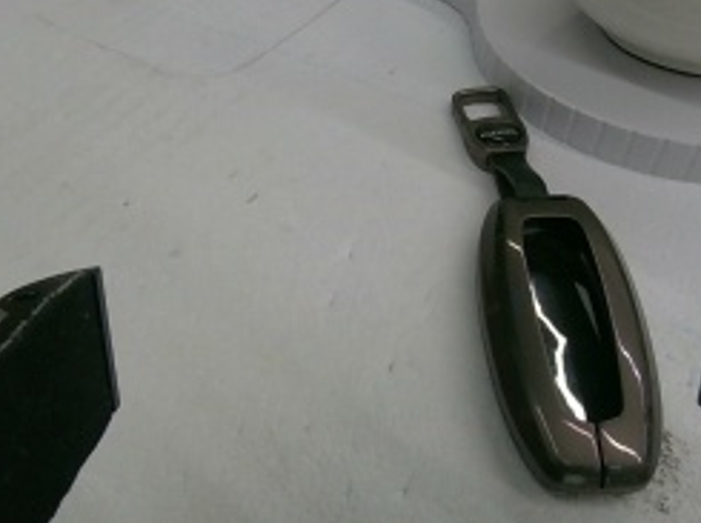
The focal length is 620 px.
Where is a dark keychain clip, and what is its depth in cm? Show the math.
Position in the image: (565, 332)
Edge pixels: (482, 304), (628, 272)
Size in pixels = √((628 − 482)² + (304 − 272)²) = 149 px
Real size ≈ 4.0 cm
Distance = focal length × real size / size in pixels = 620 × 4.0 / 149 = 16.6 cm
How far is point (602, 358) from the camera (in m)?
0.154
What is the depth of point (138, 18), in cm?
29.5
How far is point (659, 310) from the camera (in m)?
0.176
